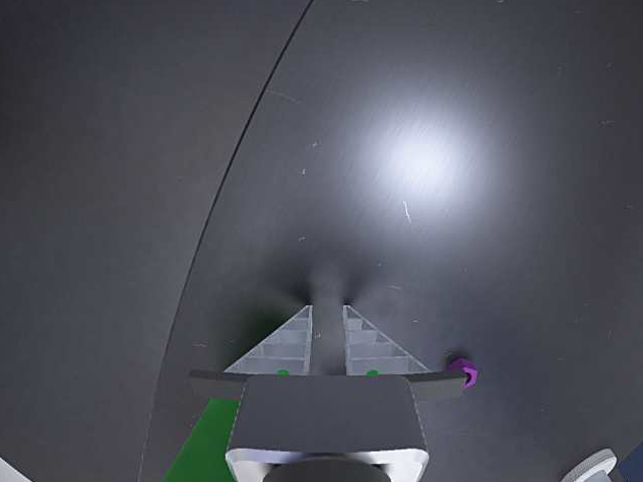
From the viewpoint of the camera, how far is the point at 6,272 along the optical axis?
1078 mm

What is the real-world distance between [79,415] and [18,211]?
1.222 metres

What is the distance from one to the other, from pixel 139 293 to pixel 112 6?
1.021m

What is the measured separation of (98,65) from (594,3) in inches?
47.92

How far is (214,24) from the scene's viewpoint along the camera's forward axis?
2.560 ft

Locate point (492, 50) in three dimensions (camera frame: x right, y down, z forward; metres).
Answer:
(0.088, -0.099, 0.136)

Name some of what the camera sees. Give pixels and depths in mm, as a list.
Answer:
- nut (467,366): 189 mm

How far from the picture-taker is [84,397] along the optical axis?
131.0 cm

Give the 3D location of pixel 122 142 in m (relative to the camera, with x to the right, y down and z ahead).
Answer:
(-0.638, -0.316, 0.895)

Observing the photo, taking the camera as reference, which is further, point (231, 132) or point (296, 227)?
point (231, 132)

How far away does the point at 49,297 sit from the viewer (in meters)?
1.106

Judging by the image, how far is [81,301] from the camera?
110.1cm

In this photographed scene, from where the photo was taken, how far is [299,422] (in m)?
0.093

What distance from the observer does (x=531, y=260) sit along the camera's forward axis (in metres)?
0.174

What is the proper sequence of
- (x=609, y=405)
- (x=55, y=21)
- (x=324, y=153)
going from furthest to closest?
(x=55, y=21) > (x=609, y=405) > (x=324, y=153)

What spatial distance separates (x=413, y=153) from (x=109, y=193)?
43.64 inches

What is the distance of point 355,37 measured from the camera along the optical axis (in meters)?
0.138

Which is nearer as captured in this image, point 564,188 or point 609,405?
point 564,188
